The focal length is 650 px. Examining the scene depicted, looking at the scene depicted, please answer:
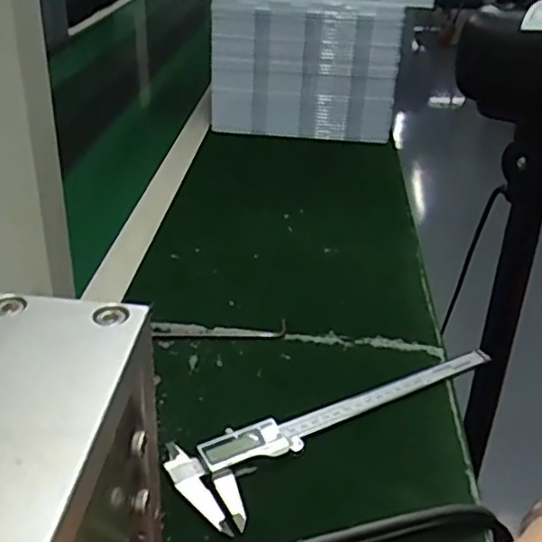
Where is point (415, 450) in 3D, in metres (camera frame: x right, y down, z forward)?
(0.101, 0.126, 0.464)

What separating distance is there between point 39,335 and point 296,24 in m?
0.833

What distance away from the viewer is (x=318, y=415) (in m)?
0.488

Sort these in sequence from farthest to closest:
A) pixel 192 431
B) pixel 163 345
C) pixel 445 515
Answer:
pixel 163 345 > pixel 192 431 > pixel 445 515

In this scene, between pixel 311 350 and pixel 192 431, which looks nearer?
pixel 192 431

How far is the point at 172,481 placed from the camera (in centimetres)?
42.9

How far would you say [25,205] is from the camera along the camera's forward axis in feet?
1.317

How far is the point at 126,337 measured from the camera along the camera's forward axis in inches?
6.85

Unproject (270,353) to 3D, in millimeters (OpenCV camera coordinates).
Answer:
(-1, 69, 552)

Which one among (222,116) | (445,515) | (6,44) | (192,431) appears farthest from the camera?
(222,116)

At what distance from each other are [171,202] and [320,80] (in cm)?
32.1

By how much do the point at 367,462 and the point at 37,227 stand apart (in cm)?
26.9

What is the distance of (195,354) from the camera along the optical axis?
0.547 metres

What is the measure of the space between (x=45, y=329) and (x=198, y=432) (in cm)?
32.1

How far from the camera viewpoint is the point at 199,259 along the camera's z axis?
2.254 feet

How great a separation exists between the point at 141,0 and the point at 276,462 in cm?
205.2

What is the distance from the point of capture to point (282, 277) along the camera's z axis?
0.643 m

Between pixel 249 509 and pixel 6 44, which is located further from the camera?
pixel 249 509

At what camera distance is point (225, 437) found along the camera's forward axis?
1.491ft

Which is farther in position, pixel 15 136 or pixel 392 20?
pixel 392 20

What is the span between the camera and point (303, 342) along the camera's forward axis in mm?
569

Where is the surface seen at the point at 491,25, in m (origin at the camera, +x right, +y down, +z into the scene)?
(0.219, -0.243, 0.643)

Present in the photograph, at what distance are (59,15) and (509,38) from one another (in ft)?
3.892
